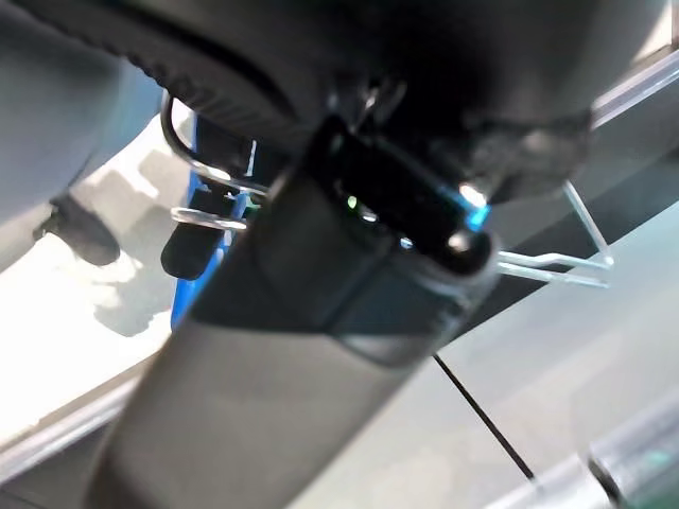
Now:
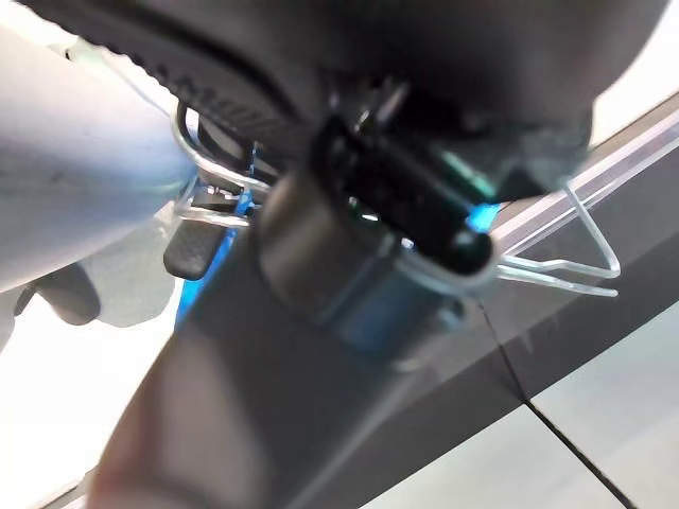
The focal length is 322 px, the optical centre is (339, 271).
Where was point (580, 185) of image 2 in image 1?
hidden
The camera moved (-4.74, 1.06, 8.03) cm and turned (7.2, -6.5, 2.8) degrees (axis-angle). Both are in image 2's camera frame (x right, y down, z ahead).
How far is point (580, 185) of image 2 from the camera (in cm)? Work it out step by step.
Match in image 1: hidden, so can't triangulate
Depth by eye ≈ 48.4 cm
